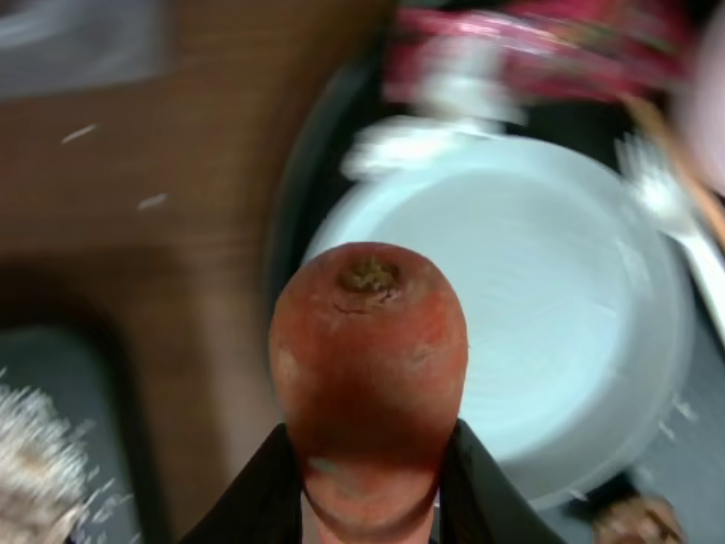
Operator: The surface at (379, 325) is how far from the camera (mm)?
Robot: 70 millimetres
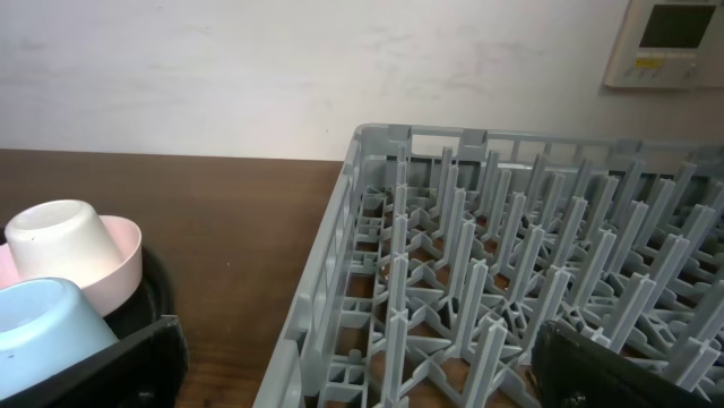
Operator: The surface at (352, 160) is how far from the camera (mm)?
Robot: 371 millimetres
